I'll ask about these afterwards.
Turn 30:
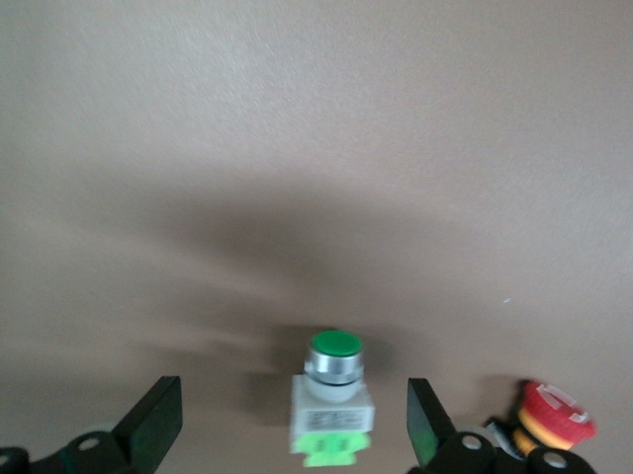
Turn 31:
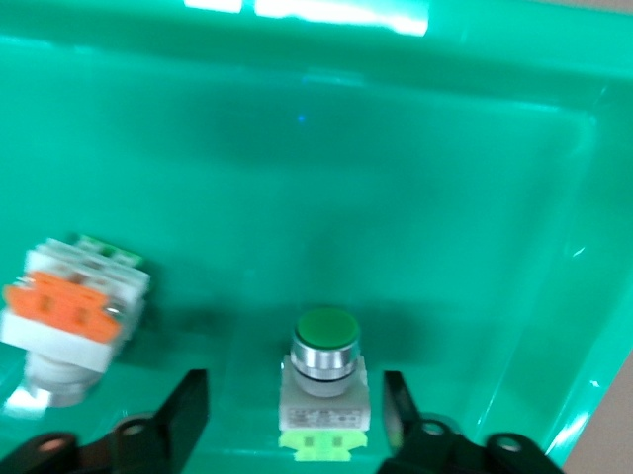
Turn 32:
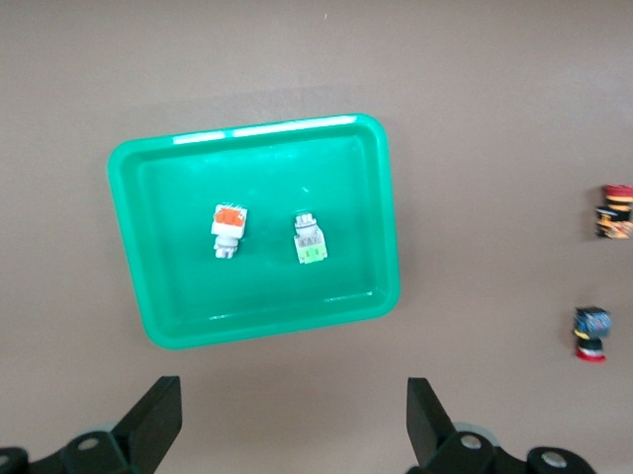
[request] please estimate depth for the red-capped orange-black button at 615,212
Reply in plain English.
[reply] Around 0.530 m.
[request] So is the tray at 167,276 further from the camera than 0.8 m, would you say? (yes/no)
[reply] No
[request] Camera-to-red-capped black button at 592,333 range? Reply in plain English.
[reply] About 0.556 m.
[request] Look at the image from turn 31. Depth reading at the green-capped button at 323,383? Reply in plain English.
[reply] That's 0.146 m.
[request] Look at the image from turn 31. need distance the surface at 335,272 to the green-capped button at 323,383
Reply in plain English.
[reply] Just about 0.043 m.
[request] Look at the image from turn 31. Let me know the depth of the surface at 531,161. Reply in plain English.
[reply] The depth is 0.137 m.
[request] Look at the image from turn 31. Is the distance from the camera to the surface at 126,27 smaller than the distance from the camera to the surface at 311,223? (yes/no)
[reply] Yes
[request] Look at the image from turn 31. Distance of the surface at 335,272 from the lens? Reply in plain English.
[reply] 0.156 m.
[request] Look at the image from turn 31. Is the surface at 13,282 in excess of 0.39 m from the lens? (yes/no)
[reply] No
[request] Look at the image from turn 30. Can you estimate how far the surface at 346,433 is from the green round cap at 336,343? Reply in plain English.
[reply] Roughly 0.045 m in a straight line.
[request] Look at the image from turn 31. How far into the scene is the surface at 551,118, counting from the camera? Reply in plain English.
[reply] That's 0.131 m.
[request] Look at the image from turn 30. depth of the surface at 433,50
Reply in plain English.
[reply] Roughly 0.175 m from the viewpoint.
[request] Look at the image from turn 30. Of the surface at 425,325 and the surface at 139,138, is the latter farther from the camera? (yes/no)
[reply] No
